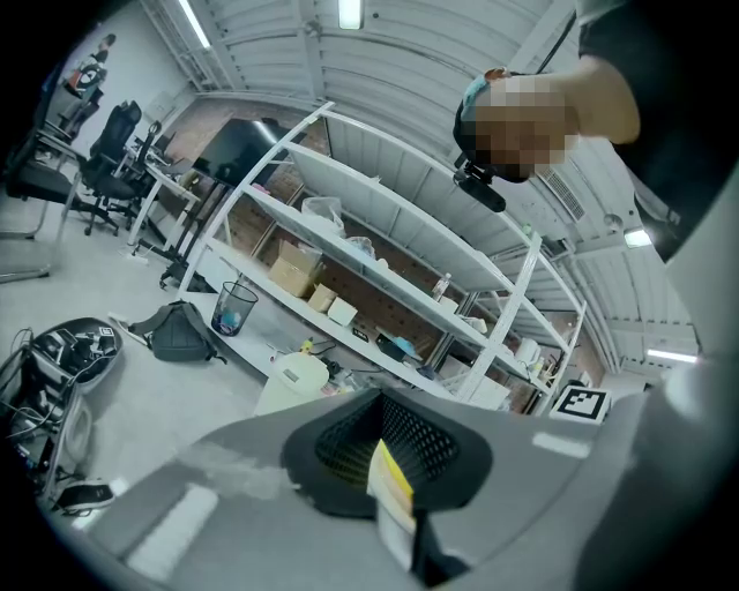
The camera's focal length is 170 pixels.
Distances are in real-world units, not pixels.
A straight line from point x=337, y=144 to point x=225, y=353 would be 1.84 metres long.
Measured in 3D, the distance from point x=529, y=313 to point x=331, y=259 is 1.69 metres.
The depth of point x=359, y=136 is 1.03 metres.
